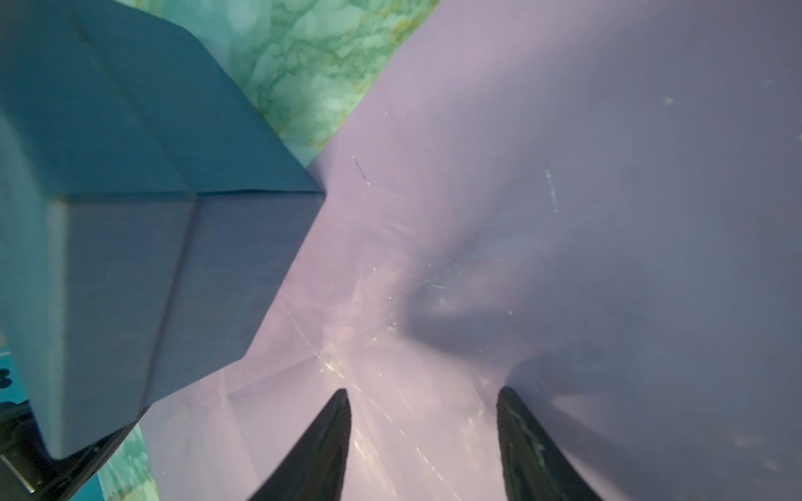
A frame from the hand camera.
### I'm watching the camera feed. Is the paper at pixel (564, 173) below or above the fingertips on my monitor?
above

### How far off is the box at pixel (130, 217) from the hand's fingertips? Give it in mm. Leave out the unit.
95

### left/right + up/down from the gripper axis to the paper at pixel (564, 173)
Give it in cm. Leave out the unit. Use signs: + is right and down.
(4.0, -6.9)

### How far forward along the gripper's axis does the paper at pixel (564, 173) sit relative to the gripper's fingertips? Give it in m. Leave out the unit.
0.016

